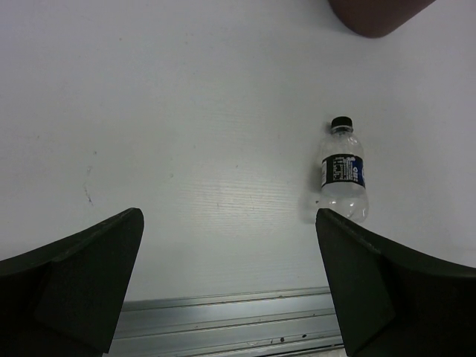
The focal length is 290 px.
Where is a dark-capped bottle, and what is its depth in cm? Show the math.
Position in the image: (344, 175)
Opposite edges: (322, 169), (363, 169)
Size in the image = 363 - 322 = 41 px
Physical size ≈ 5.2 cm
Distance = focal length × physical size / size in the image = 290 × 5.2 / 41 = 36.8 cm
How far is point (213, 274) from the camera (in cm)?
35.2
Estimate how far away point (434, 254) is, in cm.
45.8
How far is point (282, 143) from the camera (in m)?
0.410
